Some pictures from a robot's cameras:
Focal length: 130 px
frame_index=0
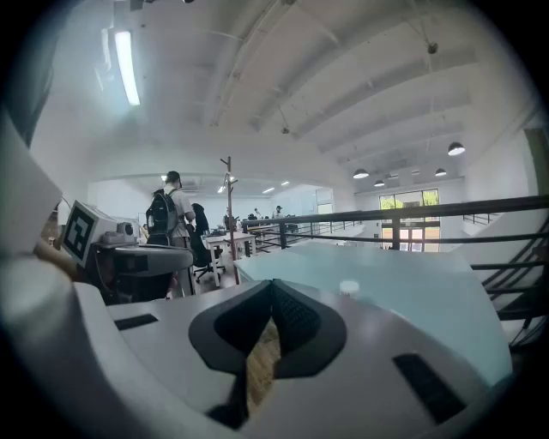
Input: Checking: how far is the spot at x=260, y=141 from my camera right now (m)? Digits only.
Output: 3.67
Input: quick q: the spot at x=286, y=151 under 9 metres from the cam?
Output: yes
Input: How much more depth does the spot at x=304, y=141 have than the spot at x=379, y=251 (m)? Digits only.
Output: 3.71
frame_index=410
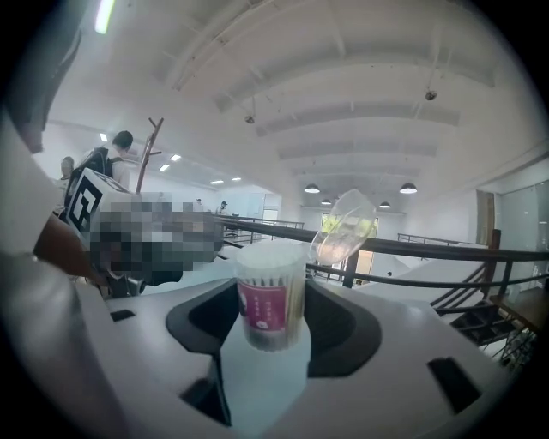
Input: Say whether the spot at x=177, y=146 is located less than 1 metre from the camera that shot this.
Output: no
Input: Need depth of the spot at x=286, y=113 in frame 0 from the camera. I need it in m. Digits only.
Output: 3.06
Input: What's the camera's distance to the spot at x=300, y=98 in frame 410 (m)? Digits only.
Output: 2.36
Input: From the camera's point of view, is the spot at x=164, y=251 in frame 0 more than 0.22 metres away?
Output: no
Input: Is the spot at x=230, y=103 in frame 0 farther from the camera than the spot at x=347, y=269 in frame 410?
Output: yes
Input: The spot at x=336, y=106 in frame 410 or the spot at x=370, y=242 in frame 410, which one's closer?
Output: spot at x=370, y=242 in frame 410
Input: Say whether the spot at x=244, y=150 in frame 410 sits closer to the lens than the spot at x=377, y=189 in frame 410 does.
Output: yes
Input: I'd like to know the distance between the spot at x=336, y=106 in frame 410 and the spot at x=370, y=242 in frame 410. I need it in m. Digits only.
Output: 3.46
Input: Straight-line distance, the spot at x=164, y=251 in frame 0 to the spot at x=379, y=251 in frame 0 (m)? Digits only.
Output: 1.09
